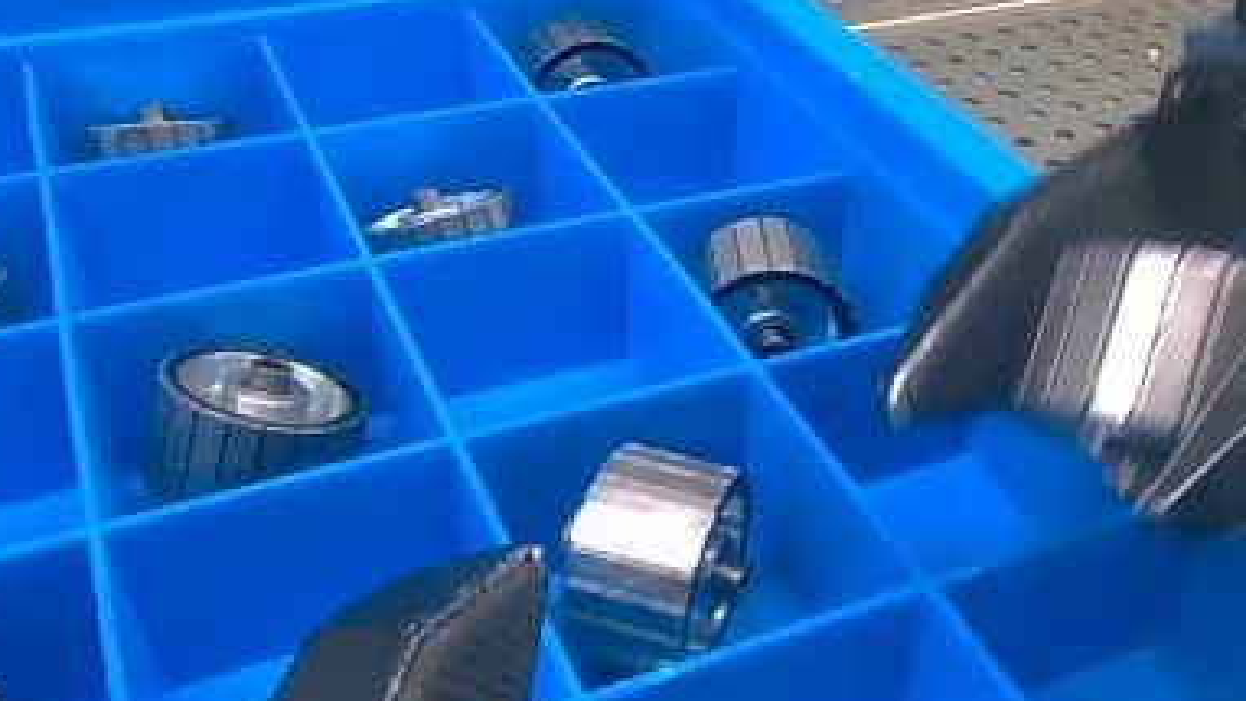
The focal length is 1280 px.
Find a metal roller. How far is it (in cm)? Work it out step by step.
Location: (243, 415)
Opposite edges: (155, 432), (351, 384)
Span in the image = sqrt((351 - 155)^2 + (432 - 384)^2) = 202 px
Actual span ≈ 3.4 cm
Depth = focal length * actual span / span in the image = 1280 * 3.4 / 202 = 21.5 cm
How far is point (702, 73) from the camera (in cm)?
30.5
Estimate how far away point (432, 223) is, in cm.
25.8
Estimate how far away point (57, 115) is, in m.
0.28
